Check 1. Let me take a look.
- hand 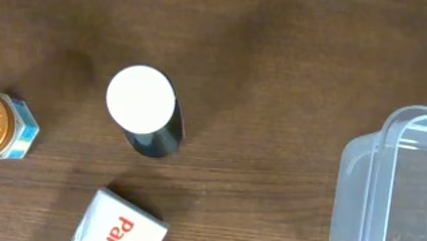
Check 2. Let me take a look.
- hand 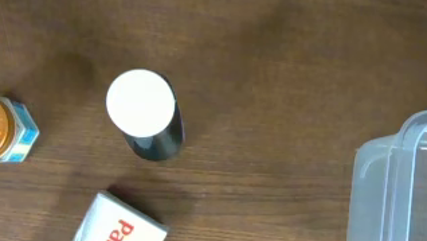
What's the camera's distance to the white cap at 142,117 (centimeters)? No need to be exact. The white cap at 142,117 appears at a camera distance of 20 centimeters.
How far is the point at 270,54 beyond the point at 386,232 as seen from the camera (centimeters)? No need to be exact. From the camera, the point at 270,54 is more distant than the point at 386,232 by 11 centimeters.
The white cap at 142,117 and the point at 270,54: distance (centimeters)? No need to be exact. A straight line from the white cap at 142,117 to the point at 270,54 would be 15 centimeters long.
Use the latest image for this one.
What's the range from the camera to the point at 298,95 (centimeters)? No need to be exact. By my estimate, the point at 298,95 is 32 centimeters from the camera.
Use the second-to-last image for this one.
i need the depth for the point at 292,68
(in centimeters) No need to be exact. Relative to the camera, the point at 292,68 sits at a depth of 32 centimeters.
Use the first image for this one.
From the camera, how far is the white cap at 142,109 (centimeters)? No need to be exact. The camera is separated from the white cap at 142,109 by 20 centimeters.
